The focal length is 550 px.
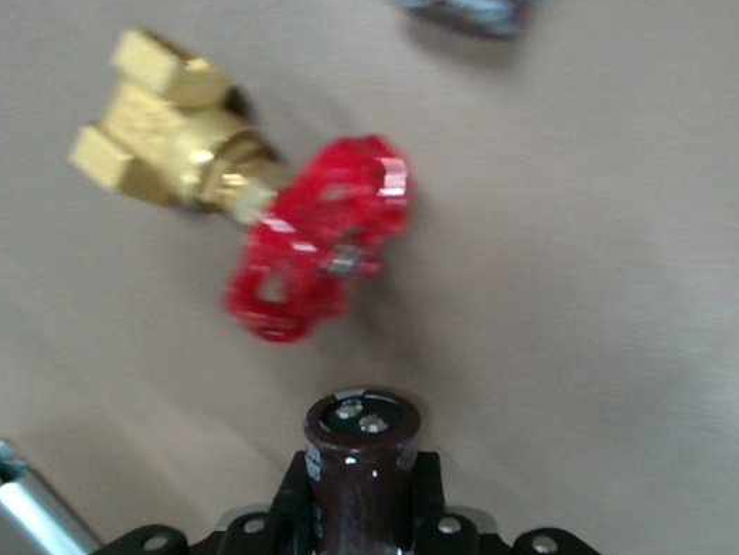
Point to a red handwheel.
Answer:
[319,232]

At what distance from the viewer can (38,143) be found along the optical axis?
0.153m

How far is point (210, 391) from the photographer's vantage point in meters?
0.166

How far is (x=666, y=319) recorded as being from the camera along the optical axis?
0.145 metres

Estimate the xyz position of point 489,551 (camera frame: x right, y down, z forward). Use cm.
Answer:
(2.6, 5.9, 11.4)

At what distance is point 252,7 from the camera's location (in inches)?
5.41

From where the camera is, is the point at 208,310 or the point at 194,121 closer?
the point at 194,121

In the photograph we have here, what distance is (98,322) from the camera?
0.165m

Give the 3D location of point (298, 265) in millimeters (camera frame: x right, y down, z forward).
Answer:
(-14, -2, 107)

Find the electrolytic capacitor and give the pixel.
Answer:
[357, 438]

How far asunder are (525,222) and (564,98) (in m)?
0.032

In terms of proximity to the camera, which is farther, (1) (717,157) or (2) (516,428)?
(2) (516,428)

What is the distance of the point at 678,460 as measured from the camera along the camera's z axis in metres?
0.155

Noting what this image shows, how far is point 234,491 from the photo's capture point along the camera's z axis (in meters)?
0.175

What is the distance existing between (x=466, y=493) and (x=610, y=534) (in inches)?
1.87

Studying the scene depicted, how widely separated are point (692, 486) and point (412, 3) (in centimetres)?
15.5

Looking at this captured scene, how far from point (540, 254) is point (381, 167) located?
5.6cm

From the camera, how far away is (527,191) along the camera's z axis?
0.141m
